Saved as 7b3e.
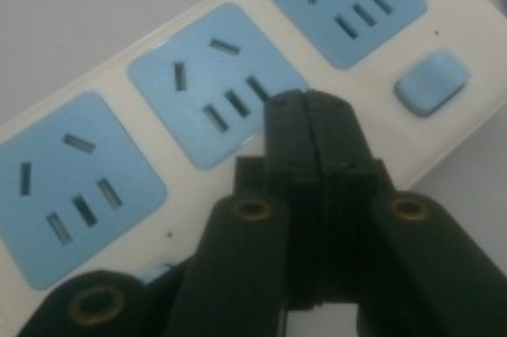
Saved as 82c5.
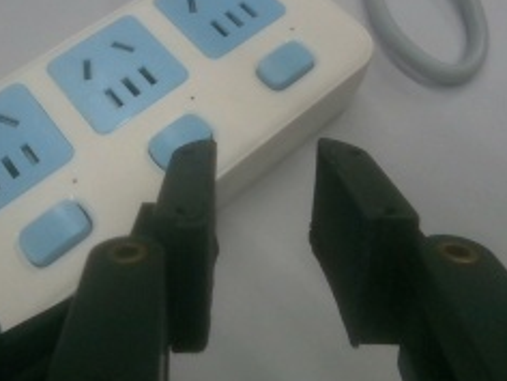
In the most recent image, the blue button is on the left.
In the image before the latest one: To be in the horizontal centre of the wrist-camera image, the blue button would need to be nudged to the left.
